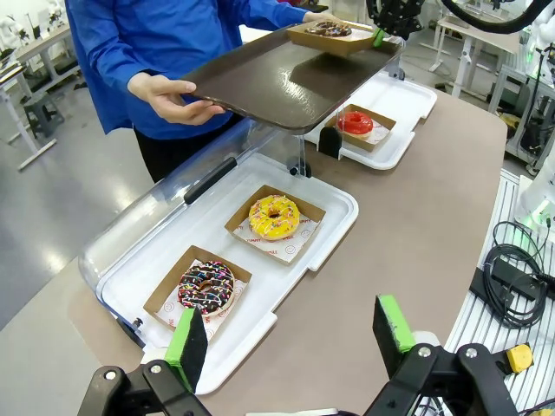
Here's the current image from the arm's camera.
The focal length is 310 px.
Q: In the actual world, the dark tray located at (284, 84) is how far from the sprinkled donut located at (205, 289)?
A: 34.8 centimetres
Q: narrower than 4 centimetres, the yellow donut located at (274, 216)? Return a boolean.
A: false
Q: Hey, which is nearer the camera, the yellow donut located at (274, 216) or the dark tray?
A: the dark tray
